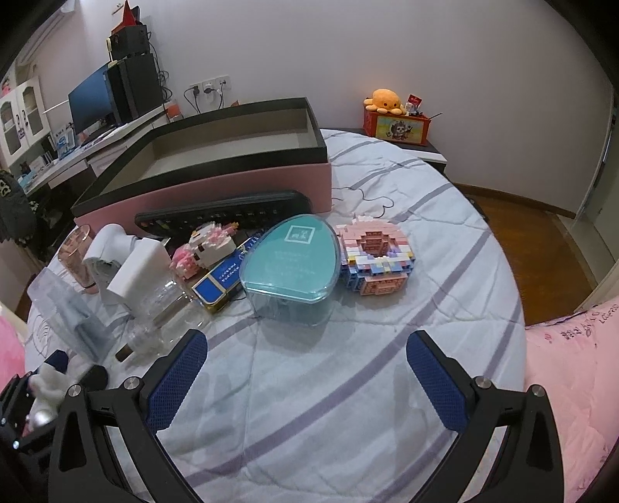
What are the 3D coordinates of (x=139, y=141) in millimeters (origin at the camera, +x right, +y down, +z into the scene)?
(-269, -201, 279)

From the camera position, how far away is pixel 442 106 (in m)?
1.007

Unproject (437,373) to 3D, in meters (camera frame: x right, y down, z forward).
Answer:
(0.052, 0.042, 0.076)

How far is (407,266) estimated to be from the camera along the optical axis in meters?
0.135

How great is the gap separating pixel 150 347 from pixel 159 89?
4.883 ft

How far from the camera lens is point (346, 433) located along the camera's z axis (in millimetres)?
93

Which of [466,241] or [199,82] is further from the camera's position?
[199,82]

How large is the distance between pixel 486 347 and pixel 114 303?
274mm

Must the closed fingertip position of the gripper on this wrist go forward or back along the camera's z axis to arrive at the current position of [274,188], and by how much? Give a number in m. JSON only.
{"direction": "forward", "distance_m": 0.048}

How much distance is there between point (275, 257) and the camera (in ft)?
0.433

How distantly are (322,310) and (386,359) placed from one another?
45mm

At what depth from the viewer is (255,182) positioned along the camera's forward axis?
0.564 feet

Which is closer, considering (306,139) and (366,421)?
(366,421)

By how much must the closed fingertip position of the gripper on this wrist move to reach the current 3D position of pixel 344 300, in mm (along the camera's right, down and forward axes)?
(23, -15, 14)

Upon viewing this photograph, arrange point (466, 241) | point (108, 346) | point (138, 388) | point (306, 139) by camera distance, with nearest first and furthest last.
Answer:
point (138, 388)
point (108, 346)
point (466, 241)
point (306, 139)

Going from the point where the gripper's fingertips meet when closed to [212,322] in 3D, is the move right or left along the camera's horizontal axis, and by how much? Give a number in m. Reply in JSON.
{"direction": "left", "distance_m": 0.059}

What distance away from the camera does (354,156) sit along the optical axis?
265 millimetres

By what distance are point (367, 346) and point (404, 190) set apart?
0.164 metres

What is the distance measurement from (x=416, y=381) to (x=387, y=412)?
0.023 meters

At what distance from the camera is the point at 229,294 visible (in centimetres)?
14.6

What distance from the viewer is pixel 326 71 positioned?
94.8 cm

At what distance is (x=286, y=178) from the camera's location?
0.172m

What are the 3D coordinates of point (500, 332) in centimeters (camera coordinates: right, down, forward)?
(13.0, 4.5, 11.5)

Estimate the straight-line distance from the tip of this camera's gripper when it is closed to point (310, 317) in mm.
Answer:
8

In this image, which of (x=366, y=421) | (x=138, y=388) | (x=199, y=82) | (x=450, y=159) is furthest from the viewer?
(x=450, y=159)

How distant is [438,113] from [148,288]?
5.189 ft

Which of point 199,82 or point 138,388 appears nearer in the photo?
point 138,388
